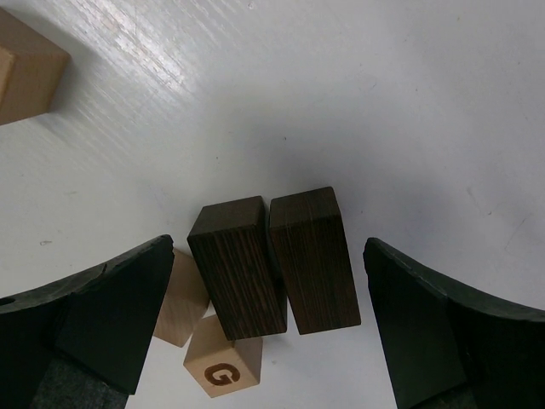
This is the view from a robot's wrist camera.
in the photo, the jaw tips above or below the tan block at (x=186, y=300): above
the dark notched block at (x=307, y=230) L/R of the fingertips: right
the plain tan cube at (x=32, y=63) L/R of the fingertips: left
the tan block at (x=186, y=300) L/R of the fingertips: left
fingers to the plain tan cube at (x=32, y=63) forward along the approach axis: 29 millimetres
